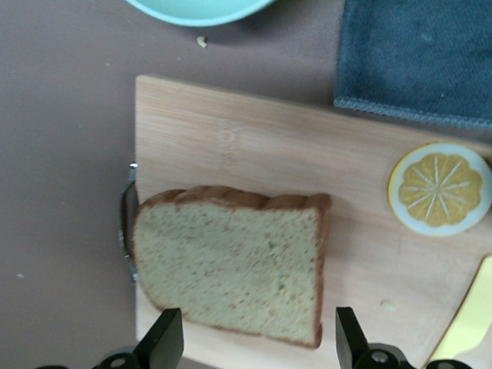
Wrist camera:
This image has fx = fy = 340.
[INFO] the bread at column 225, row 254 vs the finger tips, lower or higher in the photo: higher
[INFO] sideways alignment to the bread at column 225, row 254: 2.7cm left
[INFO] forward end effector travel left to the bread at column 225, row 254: 7.3cm
